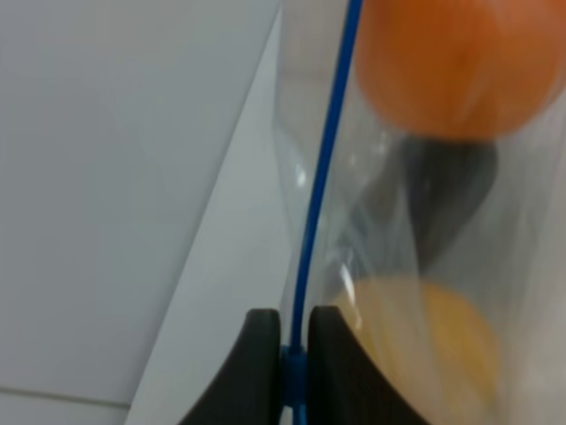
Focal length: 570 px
Q1. What's the depth to the surface at x=75, y=80?
(A) 0.443 m
(B) 0.280 m
(C) 0.701 m
(D) 1.109 m
A1. (A)

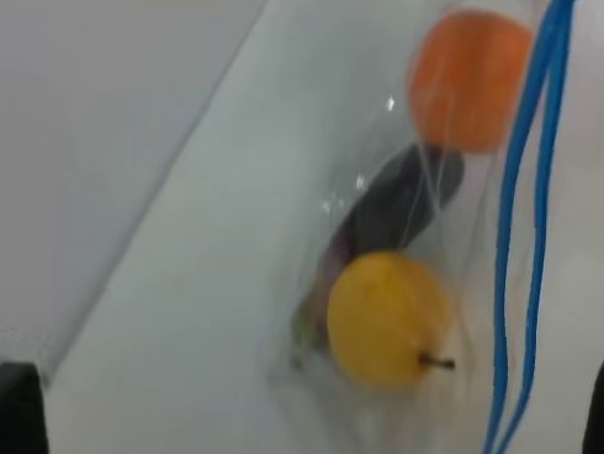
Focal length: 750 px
Q2. What's the depth to the surface at x=8, y=275?
(A) 0.329 m
(B) 0.565 m
A2. (B)

